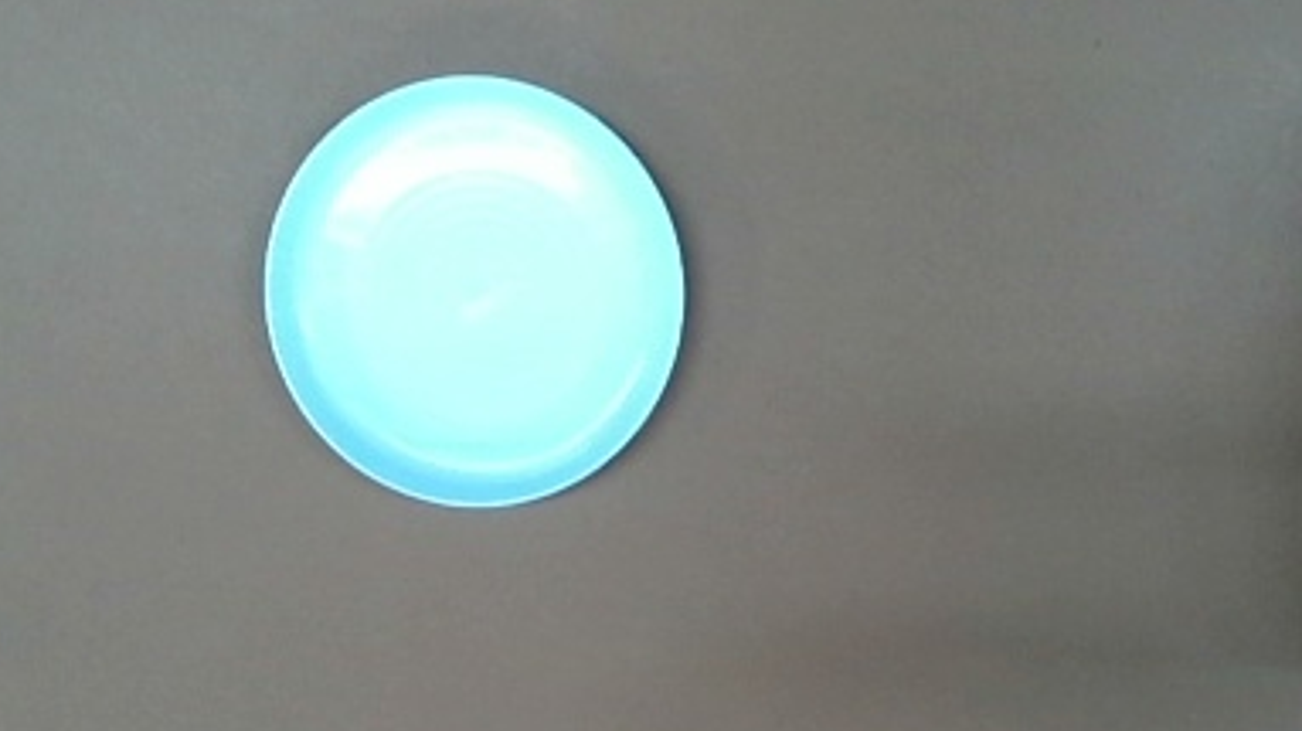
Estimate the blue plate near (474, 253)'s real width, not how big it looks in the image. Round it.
roughly 18 cm
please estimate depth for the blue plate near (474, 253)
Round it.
It's roughly 58 cm from the lens.
